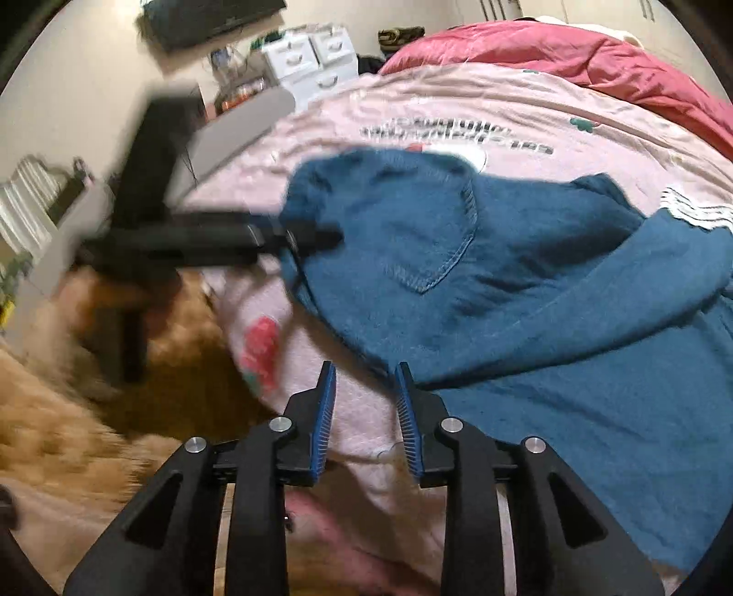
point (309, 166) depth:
0.232 meters.
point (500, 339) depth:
0.128 meters.
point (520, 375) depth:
0.115 meters.
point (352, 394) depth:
0.157 meters.
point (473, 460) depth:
0.061 meters.
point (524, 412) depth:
0.104 meters.
